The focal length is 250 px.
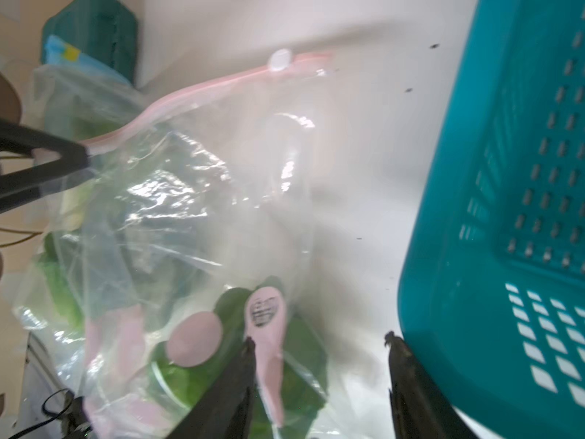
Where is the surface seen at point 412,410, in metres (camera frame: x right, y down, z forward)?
(0.032, 0.047, 0.063)

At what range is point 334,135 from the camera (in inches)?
8.18

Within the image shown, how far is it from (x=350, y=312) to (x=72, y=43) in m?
0.495

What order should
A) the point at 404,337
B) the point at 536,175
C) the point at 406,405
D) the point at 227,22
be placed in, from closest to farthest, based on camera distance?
the point at 406,405
the point at 404,337
the point at 536,175
the point at 227,22

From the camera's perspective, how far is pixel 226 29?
278 millimetres

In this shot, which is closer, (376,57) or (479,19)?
(479,19)

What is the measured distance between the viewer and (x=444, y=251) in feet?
0.263

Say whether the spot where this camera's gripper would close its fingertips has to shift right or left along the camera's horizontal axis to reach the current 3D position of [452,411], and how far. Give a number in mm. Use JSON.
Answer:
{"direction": "right", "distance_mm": 28}

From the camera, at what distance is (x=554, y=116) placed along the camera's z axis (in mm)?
134

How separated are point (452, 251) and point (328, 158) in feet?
0.461

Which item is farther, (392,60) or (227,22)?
(227,22)

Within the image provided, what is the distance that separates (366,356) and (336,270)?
0.224 feet

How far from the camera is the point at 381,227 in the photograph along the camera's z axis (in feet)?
0.614

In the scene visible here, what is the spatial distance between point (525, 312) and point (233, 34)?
0.336 m

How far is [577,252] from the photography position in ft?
0.426

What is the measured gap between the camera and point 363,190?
0.194 m

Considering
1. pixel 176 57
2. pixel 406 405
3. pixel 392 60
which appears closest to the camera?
pixel 406 405

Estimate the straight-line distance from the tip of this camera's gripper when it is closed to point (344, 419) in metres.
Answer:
0.160

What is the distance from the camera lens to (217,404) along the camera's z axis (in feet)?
0.225

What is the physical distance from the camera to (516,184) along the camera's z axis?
0.476ft

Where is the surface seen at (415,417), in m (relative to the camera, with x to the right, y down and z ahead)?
(0.032, 0.048, 0.061)

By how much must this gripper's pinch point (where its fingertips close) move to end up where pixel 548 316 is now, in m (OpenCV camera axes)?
(0.128, 0.000, 0.024)

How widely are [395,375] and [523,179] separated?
15.3 cm

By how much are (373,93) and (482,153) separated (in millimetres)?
127

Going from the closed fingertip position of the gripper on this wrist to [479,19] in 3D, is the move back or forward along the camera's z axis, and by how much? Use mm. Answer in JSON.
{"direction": "back", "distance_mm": 20}

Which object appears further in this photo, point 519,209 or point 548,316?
point 519,209

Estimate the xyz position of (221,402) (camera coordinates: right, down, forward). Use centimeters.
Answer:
(-1.9, 4.6, 7.0)
